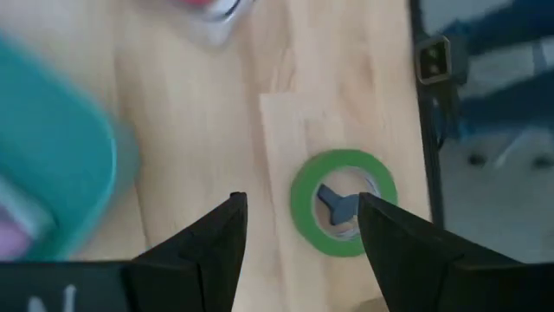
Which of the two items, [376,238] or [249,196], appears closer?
[376,238]

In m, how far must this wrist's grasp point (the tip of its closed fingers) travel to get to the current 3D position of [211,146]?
0.209

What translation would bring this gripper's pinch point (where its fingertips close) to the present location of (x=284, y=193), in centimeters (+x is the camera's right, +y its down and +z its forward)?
(-0.5, 2.0, 20.6)

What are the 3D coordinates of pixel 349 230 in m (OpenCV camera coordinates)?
(0.077, 0.079, 0.308)

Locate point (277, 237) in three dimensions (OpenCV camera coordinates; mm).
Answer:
(-2, 88, 315)

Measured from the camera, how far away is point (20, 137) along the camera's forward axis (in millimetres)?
261

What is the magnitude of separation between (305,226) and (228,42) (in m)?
0.213

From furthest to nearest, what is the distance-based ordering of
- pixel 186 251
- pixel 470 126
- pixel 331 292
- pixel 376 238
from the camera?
pixel 470 126 > pixel 331 292 > pixel 376 238 > pixel 186 251

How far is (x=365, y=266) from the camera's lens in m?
0.337

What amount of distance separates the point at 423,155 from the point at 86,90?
38.3 cm

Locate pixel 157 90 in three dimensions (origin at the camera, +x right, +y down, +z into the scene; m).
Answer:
(-0.126, -0.070, 0.287)

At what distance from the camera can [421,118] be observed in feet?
1.132

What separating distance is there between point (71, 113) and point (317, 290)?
1.050 feet

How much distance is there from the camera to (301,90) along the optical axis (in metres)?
0.316

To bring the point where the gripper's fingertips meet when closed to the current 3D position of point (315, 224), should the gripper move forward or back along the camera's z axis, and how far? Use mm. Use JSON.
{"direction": "forward", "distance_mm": 189}

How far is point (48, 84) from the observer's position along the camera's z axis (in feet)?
0.865

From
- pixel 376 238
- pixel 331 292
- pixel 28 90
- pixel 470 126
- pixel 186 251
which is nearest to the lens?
pixel 186 251

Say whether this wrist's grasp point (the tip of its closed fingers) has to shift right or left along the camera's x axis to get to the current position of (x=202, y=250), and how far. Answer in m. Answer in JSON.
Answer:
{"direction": "left", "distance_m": 0.027}

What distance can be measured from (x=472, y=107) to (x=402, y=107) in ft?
0.338

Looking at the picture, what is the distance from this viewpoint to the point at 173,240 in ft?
0.222

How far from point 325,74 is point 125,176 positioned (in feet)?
0.750

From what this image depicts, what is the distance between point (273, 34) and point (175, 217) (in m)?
0.224

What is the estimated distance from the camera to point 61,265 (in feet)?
0.115

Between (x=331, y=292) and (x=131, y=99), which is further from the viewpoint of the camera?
(x=331, y=292)

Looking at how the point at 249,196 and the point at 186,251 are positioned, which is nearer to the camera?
the point at 186,251

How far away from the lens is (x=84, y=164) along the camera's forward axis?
0.894 ft

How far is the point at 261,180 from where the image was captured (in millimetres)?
310
